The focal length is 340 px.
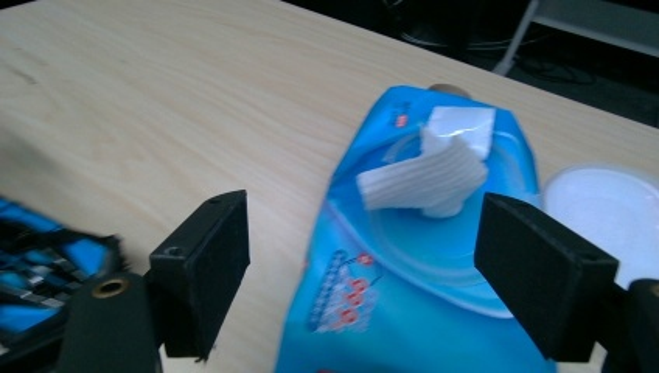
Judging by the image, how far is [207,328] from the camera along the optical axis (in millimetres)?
70

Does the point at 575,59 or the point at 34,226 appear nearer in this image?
the point at 34,226

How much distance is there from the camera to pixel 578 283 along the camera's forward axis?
6.3 centimetres

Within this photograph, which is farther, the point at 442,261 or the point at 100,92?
the point at 100,92

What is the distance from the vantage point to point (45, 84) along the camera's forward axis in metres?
0.344

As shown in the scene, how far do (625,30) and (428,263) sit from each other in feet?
5.971

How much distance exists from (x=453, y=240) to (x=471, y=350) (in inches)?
1.95

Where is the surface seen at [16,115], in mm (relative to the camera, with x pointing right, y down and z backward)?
(-288, -65, -309)

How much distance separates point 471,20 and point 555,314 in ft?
5.870

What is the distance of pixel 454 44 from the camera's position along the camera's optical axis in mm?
1672

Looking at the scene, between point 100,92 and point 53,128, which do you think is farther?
point 100,92

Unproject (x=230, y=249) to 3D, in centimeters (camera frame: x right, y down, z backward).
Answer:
(-2.4, 1.6, -8.3)

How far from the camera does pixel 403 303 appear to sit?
0.147m

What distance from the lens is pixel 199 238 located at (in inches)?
2.74

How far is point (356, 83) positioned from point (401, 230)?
0.819 ft

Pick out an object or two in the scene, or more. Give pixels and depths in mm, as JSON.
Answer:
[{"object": "white wipe", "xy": [428, 179], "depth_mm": 154}, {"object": "pack", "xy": [389, 286], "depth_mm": 151}]

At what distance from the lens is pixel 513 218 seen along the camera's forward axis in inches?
3.23

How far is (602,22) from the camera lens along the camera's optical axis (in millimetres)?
1421
